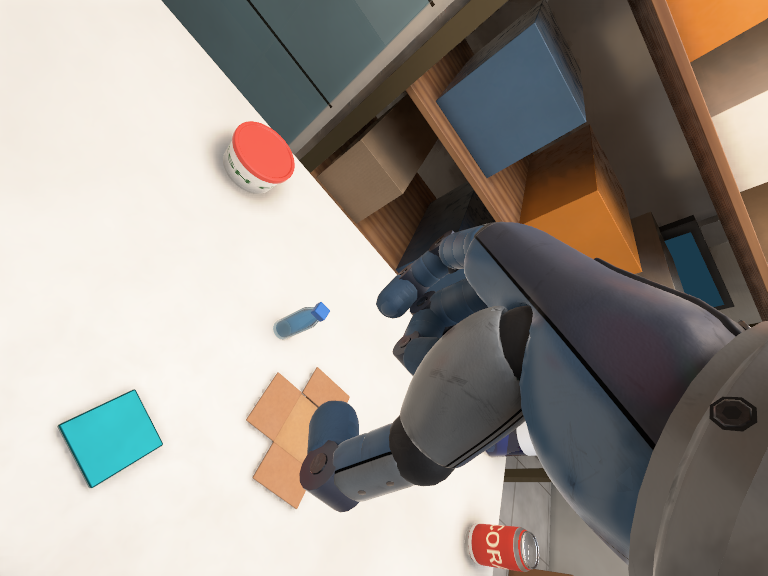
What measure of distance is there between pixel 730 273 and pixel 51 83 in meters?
2.609

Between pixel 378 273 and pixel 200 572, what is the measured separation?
547mm

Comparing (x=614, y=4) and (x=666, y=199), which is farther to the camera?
(x=666, y=199)

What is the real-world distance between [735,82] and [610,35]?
0.757 m

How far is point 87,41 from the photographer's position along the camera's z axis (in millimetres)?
516

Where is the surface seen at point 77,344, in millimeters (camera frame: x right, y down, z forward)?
(-324, 60, 403)

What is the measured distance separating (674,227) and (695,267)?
8.49 inches

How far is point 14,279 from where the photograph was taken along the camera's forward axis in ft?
1.259

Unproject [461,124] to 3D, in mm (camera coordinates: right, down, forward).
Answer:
(219, -462, 1077)

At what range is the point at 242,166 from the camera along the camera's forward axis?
578 millimetres

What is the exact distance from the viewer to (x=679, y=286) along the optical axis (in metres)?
1.381

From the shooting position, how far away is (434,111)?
1.034m

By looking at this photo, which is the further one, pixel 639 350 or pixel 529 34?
pixel 529 34

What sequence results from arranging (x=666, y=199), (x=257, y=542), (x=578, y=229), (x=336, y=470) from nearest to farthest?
(x=336, y=470), (x=257, y=542), (x=578, y=229), (x=666, y=199)

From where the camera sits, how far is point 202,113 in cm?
61.2

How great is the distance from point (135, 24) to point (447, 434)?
763 mm

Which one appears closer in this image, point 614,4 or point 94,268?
point 94,268

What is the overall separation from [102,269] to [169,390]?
0.160 m

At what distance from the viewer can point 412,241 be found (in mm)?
1636

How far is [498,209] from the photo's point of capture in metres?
1.141

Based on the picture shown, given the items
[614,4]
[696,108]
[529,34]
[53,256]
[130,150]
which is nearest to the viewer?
[53,256]

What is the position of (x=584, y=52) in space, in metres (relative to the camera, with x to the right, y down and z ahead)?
(0.819, -0.961, 1.555)

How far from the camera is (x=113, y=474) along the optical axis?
1.254ft
